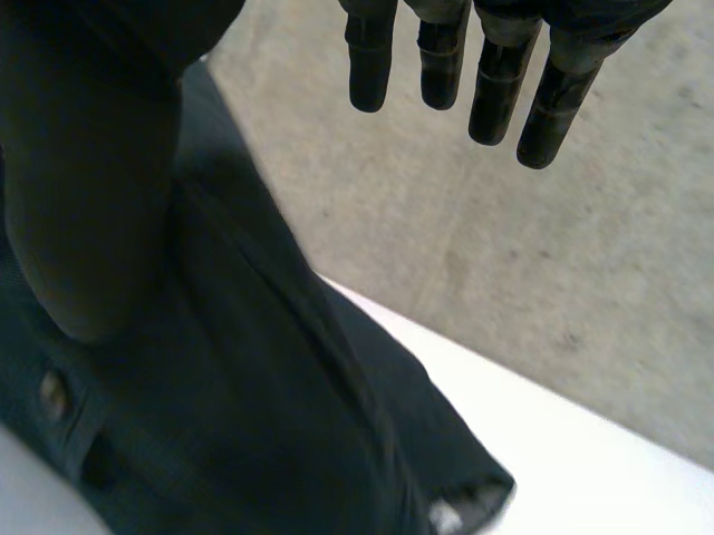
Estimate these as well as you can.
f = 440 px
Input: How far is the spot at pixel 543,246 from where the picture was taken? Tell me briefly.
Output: Looks like 59.3 centimeters.
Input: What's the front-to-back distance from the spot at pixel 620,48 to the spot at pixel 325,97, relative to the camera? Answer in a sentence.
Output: The spot at pixel 325,97 sits 20.1 centimeters further back.
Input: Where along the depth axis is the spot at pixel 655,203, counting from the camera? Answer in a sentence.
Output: The camera is 53.2 centimeters from the spot at pixel 655,203.
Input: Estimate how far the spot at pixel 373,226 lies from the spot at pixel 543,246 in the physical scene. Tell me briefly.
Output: Estimated: 25.7 centimeters.
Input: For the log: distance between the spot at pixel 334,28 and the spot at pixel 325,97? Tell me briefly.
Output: About 11.3 centimeters apart.
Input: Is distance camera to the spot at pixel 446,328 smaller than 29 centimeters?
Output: No.
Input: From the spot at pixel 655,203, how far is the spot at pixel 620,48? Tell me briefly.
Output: roughly 19.7 centimeters
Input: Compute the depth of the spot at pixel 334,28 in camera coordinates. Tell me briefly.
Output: 72.7 centimeters, roughly.
